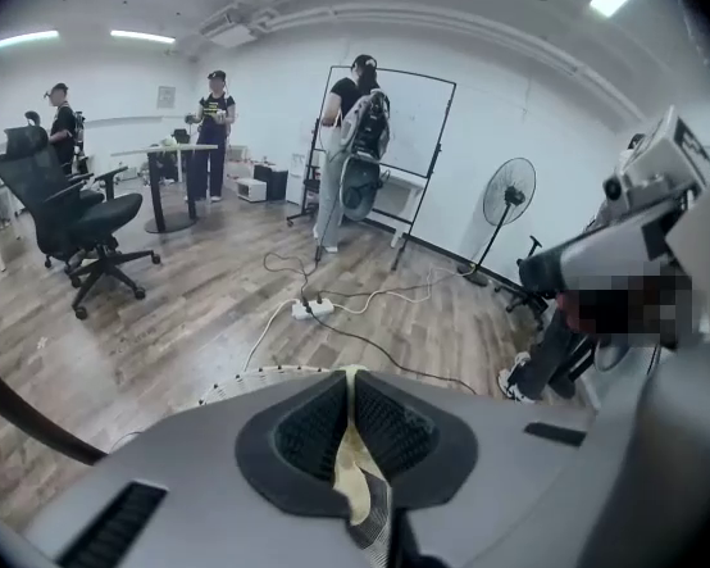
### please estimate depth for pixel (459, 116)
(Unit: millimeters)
1670

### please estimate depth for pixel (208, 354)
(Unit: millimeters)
657

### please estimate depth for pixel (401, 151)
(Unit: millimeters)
1486

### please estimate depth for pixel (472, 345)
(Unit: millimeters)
1144

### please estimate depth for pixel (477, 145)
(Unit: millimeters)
1751

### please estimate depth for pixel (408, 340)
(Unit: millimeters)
1052

